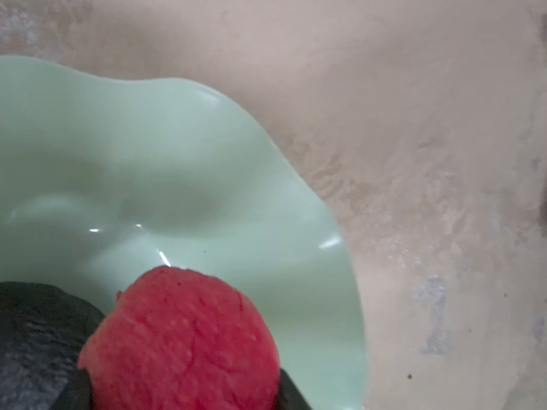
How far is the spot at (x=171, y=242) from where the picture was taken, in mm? 173
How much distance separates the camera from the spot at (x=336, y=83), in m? 0.231
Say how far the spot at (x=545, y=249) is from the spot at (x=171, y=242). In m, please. 0.314
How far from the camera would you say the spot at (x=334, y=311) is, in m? 0.167
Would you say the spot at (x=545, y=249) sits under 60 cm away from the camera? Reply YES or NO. YES.
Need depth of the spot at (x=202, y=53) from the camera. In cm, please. 18.2
